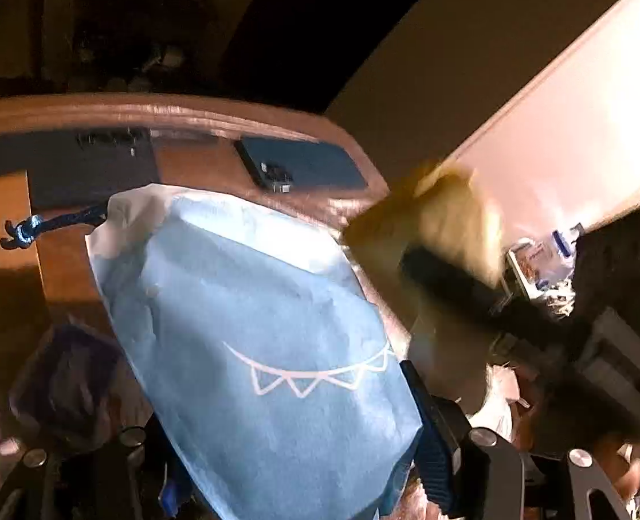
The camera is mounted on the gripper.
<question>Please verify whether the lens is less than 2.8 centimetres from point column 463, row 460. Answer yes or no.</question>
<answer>No</answer>
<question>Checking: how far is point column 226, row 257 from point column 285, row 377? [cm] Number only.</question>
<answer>3.4</answer>
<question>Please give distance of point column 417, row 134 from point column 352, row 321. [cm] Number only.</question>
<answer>66.2</answer>
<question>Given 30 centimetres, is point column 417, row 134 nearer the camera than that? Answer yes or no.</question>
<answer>No</answer>
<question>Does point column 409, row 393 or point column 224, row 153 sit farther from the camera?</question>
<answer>point column 224, row 153</answer>
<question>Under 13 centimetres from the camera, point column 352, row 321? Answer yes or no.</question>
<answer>Yes</answer>
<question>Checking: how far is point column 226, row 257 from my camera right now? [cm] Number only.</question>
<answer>8.8</answer>
